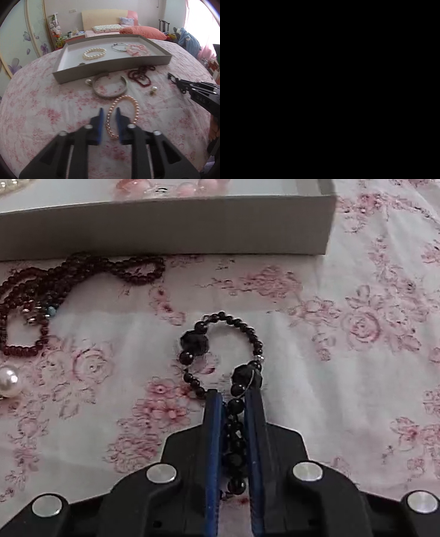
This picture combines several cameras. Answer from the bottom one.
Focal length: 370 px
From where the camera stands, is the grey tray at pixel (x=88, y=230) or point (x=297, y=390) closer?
point (x=297, y=390)
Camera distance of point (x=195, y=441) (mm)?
97
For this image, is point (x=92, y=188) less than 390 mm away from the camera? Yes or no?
Yes
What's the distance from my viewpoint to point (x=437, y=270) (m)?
0.164
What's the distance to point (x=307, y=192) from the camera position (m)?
0.189
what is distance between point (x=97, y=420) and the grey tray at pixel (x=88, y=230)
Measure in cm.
8.8
